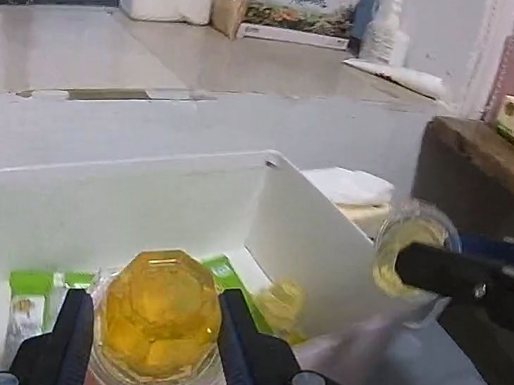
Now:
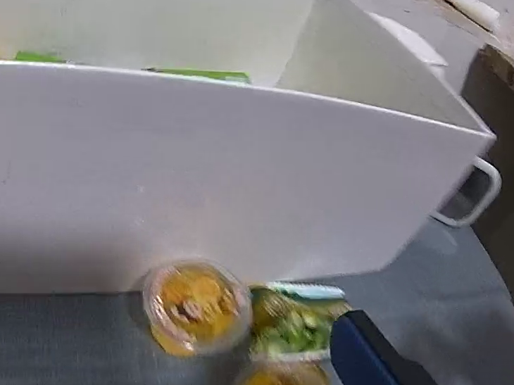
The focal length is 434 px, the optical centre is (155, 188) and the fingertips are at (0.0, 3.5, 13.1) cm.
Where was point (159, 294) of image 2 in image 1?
out of view
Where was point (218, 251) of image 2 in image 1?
out of view
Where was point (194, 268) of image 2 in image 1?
out of view
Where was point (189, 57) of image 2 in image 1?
[167, 243]
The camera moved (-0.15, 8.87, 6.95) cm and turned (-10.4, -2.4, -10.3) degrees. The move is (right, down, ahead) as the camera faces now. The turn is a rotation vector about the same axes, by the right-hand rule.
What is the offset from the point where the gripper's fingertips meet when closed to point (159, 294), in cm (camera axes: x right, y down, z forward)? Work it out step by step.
In image 1: out of view, so can't triangulate
Depth by eye ≈ 17.4 cm
Right of the camera = (x − centre x) × depth / focal length = (159 − 155) × 17.4 / 434 = 0.2 cm
Down from the camera = (y − centre y) × depth / focal length = (294 − 188) × 17.4 / 434 = 4.2 cm
Offset = (right, down, depth) − fingertips = (0.2, 4.2, 17.4) − (0.0, 3.5, 13.1) = (0.2, 0.7, 4.3) cm
Is that point where the fingertips would close? no
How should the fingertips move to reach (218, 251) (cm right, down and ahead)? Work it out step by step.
In image 1: out of view, so can't triangulate
Depth by eye ≈ 19.0 cm
Right of the camera = (x − centre x) × depth / focal length = (218 − 155) × 19.0 / 434 = 2.8 cm
Down from the camera = (y − centre y) × depth / focal length = (251 − 188) × 19.0 / 434 = 2.8 cm
Offset = (right, down, depth) − fingertips = (2.8, 2.8, 19.0) − (0.0, 3.5, 13.1) = (2.8, -0.7, 5.9) cm
Is that point where the fingertips would close? no
